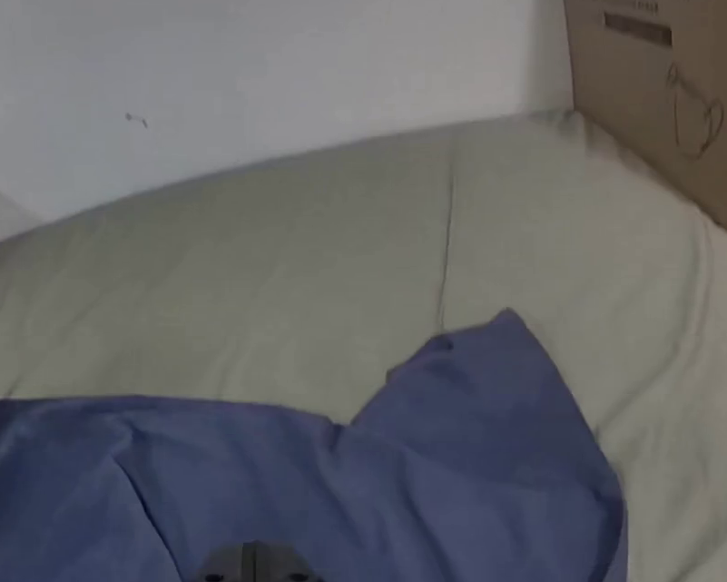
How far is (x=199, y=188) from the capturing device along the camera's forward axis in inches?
39.72

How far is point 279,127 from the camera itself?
105.8 centimetres

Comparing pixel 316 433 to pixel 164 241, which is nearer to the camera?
pixel 316 433

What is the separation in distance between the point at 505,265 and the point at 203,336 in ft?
1.14

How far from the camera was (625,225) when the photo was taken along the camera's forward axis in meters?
0.61

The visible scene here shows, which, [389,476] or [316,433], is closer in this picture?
[389,476]

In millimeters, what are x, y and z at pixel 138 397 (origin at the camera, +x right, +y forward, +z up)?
(-225, 476, -107)

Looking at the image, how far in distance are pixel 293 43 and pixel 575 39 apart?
1.878ft

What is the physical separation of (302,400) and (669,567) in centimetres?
31.9

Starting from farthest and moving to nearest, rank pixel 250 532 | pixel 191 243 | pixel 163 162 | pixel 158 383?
pixel 163 162, pixel 191 243, pixel 158 383, pixel 250 532

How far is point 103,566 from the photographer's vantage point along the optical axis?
0.31 m

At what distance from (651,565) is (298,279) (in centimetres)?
47.7

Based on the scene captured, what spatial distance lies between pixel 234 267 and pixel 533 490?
0.48m

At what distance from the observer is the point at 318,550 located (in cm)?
31.5

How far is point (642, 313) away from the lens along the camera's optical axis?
1.529 feet

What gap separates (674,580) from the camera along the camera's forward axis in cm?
25.7

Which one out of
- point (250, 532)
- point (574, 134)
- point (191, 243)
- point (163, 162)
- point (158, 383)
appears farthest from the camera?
point (163, 162)

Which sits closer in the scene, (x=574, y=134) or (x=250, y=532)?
(x=250, y=532)

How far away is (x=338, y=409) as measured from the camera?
42.7cm

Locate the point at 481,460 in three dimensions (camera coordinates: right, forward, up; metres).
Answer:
(0.089, 0.357, -0.119)

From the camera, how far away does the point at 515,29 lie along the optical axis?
966 millimetres

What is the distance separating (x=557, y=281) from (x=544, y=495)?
26.6cm

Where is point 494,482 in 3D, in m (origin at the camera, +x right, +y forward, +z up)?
(0.095, 0.339, -0.130)
